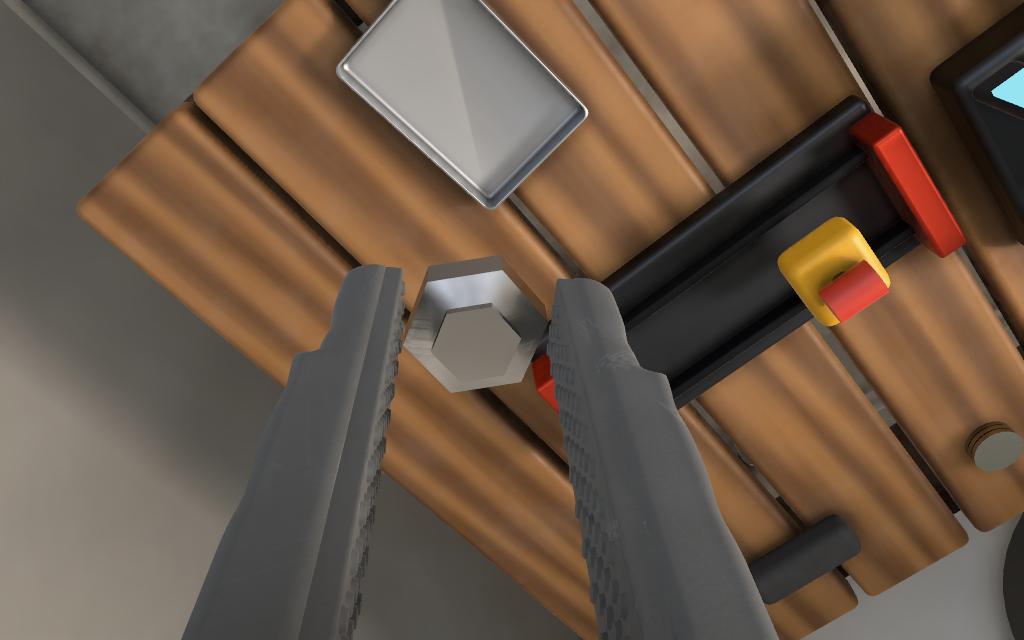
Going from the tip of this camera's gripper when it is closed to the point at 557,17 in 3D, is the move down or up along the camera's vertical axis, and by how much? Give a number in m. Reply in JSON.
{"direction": "up", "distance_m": 0.180}

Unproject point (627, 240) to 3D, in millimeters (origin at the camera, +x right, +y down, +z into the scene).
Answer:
(80, -55, 569)

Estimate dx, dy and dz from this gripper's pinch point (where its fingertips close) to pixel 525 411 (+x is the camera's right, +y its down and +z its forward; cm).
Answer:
(1.7, 7.2, 46.2)

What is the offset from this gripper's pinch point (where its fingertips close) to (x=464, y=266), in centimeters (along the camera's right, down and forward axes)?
(-0.3, -0.9, -0.1)

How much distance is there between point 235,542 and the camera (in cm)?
8.9

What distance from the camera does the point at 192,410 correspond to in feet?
2.96

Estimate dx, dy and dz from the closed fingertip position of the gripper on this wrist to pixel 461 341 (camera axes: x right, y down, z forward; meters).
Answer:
(-0.003, 0.006, -0.005)

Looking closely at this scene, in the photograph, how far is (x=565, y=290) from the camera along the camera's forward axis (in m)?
0.16

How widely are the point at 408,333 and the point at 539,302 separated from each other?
0.092 ft

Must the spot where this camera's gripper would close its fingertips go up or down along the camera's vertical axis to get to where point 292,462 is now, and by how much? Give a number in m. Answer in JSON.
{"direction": "down", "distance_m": 0.020}

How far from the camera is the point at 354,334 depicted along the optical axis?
0.13 metres

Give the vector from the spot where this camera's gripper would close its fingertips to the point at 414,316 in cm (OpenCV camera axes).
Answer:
(-1.3, 0.1, -0.2)

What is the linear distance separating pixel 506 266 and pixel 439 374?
0.03 metres

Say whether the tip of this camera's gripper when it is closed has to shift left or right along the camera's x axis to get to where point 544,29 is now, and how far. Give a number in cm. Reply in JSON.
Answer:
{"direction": "right", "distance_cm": 2.7}

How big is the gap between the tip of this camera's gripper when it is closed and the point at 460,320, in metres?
0.008

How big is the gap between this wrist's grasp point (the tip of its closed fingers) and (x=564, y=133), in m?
0.37

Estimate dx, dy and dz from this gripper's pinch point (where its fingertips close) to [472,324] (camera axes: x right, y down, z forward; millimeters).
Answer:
(-1, 3, -6)

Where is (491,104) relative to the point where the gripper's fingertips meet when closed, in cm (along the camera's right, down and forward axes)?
(-0.6, -13.3, 34.8)

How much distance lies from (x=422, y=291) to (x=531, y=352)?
0.03m

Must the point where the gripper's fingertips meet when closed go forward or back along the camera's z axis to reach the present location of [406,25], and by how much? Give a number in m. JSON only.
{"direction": "forward", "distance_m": 0.322}
